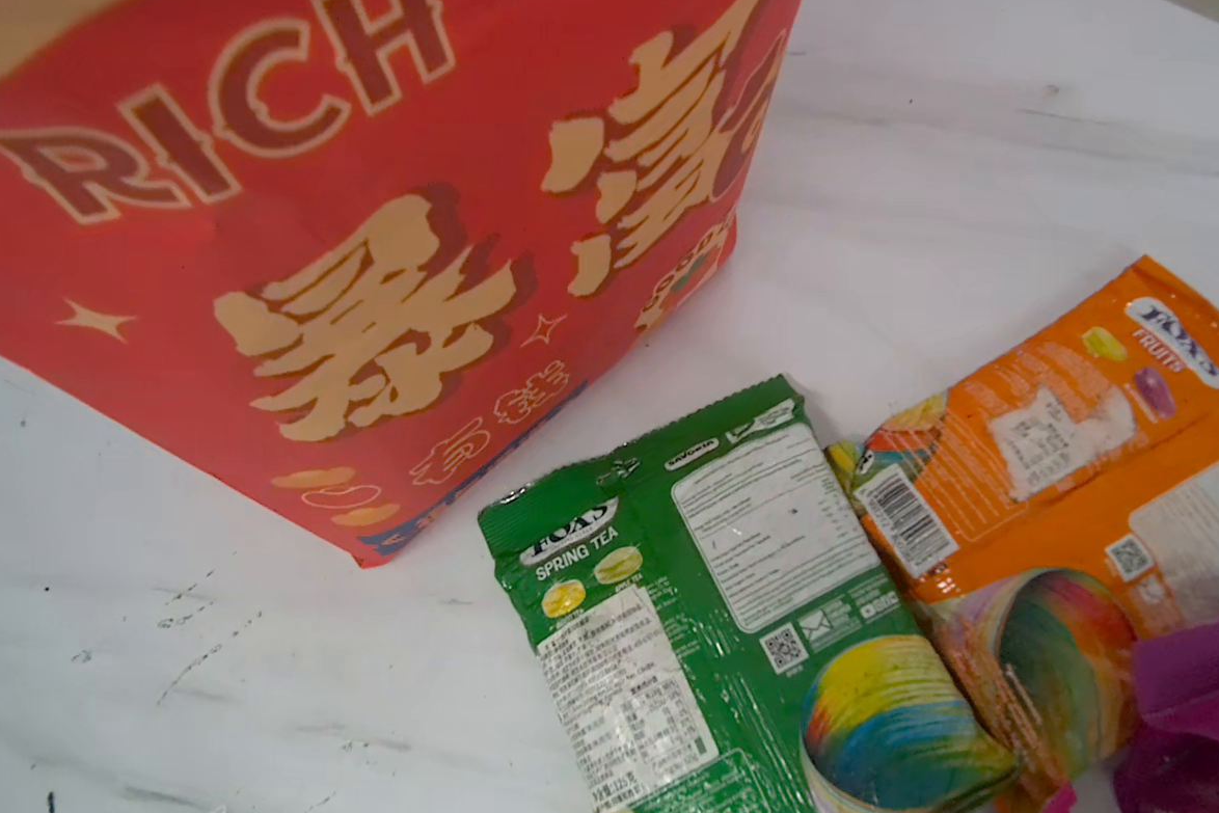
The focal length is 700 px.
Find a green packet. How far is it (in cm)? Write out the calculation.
Location: (775, 732)
Edges: (570, 741), (899, 600)
Size in the image = sqrt((899 - 570)^2 + (741 - 600)^2) = 358 px
True size ≈ 12.1 cm
Depth = focal length * true size / size in the image = 700 * 12.1 / 358 = 23.7 cm
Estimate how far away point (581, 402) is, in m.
0.30
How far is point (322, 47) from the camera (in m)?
0.11
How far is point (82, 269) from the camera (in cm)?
11.3
